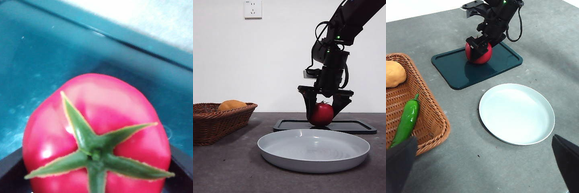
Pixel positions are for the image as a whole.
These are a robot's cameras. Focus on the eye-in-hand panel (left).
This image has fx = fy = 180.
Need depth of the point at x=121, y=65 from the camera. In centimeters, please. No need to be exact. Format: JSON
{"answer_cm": 13}
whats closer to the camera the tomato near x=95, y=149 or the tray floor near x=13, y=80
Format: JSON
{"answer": "tomato"}
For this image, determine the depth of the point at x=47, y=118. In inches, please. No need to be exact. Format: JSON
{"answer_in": 3}
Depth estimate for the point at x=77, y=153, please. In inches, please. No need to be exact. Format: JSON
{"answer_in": 3}
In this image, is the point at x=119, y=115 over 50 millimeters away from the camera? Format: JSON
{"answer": true}
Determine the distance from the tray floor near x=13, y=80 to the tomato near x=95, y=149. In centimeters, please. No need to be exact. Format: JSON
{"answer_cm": 10}
